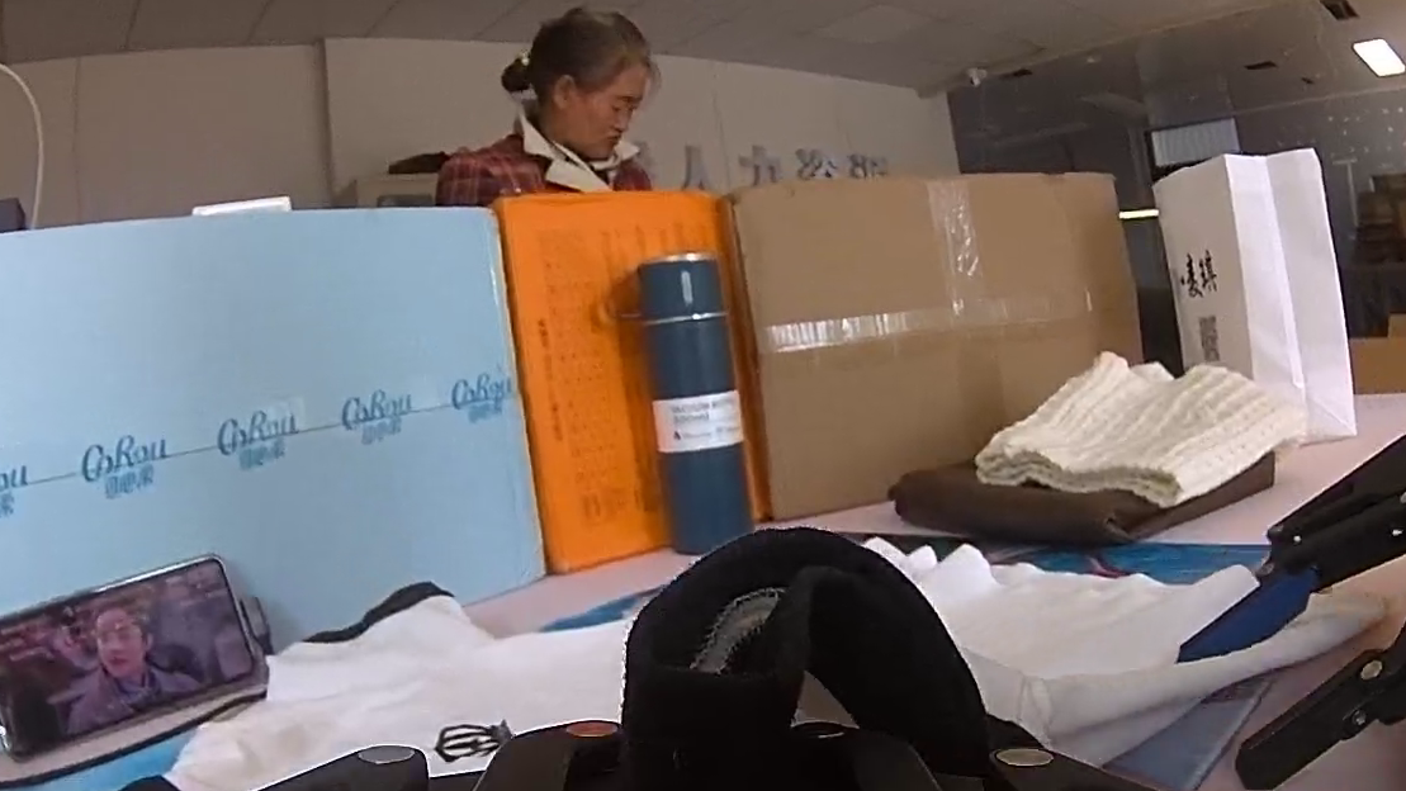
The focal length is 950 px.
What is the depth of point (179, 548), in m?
0.47
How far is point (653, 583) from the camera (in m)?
0.62
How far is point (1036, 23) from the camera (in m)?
4.86
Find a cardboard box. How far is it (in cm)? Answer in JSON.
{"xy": [914, 312], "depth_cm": 80.1}
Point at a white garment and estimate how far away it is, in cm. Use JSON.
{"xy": [407, 678], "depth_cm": 42.7}
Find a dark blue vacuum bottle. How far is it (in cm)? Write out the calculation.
Location: (689, 353)
Opposite edges: (655, 409), (739, 398)
Span in the image = √((739 - 655)² + (409 - 398)²) = 85 px
True span ≈ 6.2 cm
Distance from the camera = focal length · true span / span in the image = 950 · 6.2 / 85 = 69.3 cm
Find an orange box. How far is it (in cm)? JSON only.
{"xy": [569, 249], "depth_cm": 70.0}
